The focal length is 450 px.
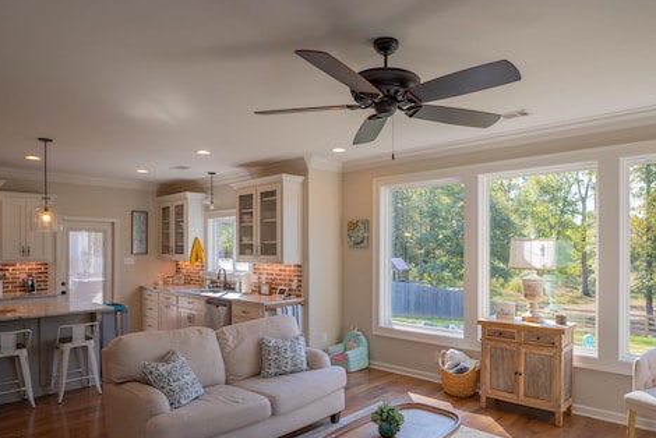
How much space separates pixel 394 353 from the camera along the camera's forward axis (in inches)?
213

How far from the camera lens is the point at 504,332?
4.06m

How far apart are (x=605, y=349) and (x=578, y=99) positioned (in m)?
2.21

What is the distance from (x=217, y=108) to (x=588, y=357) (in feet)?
12.9

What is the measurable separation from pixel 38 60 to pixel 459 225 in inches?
155

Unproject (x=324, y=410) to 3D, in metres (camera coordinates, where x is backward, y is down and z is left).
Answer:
(-3.73, 1.62, 0.02)

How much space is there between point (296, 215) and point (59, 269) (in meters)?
3.90

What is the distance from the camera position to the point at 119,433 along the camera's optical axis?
3.17 m

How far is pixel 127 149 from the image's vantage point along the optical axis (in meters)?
5.43

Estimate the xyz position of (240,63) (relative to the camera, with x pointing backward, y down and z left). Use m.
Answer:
(-2.86, -0.94, 0.52)

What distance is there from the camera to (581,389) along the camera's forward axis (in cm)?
389

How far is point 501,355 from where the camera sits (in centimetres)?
405

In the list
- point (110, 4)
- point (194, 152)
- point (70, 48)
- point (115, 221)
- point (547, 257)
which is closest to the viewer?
point (110, 4)

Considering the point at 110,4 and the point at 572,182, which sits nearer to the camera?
the point at 110,4

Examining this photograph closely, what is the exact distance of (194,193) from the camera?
7.55 metres

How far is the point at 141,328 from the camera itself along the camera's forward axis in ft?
25.8

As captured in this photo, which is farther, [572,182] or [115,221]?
[115,221]

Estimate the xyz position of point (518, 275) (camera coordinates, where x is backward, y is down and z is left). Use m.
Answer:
(-4.54, 0.59, -2.01)

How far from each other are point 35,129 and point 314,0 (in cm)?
359

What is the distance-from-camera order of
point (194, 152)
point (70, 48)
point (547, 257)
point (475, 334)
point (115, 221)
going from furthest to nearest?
point (115, 221) > point (194, 152) > point (475, 334) > point (547, 257) > point (70, 48)

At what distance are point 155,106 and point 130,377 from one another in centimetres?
207

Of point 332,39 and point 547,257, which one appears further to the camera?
point 547,257

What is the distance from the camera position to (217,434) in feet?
9.83
